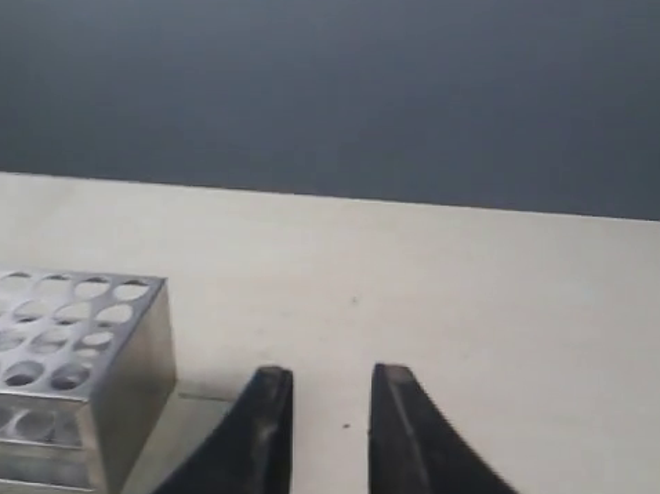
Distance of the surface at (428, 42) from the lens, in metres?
0.89 metres or so.

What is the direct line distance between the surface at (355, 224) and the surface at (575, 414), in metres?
That's roughly 0.29 metres.

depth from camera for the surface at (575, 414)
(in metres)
Its depth is about 0.46 metres.

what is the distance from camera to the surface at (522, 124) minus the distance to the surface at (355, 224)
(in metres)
0.26 metres farther.

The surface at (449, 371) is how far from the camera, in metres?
Maybe 0.49 metres.

